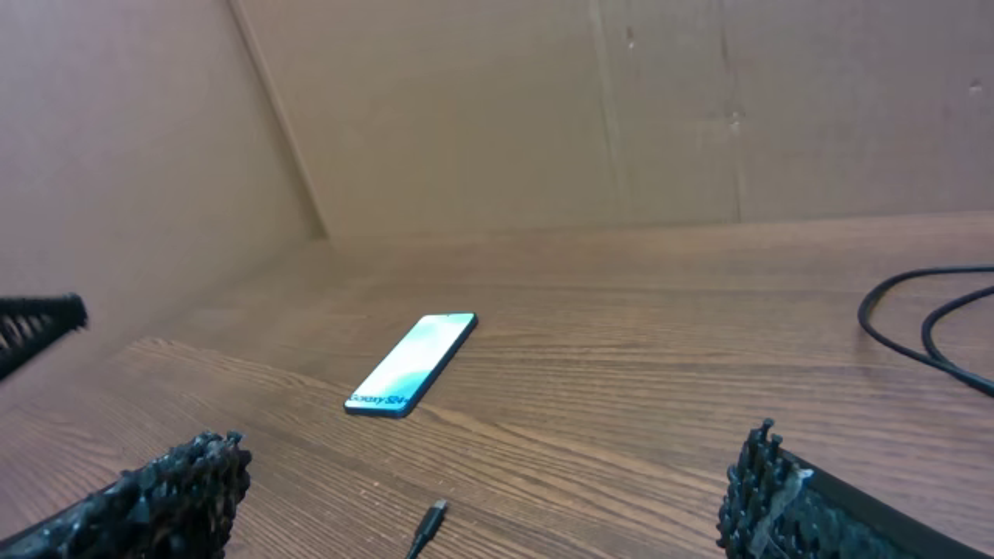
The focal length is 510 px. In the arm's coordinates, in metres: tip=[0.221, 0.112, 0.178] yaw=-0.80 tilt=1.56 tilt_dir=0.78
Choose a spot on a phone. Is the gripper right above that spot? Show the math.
Phone: pixel (389, 395)
Going straight down, the gripper lands: below the image
Offset right in the image: about -0.154 m
Offset up in the image: about 0.299 m
Image right, in the arm's axes = (cos(yaw), sin(yaw)) = (cos(-0.80), sin(-0.80)) = (0.697, -0.717)
Image up, in the arm's axes = (-sin(yaw), cos(yaw)) = (0.717, 0.697)
Move = offset right * image right + offset up * image up = -0.154 * (0.697, -0.717) + 0.299 * (0.717, 0.697) = (0.107, 0.319) m
Target = tip + move = (0.221, 0.112) + (0.107, 0.319) = (0.328, 0.431) m
Distance to move = sqrt(0.107^2 + 0.319^2) = 0.336 m
Lined up (within 0.02 m)? 0.336 >= 0.02, so no
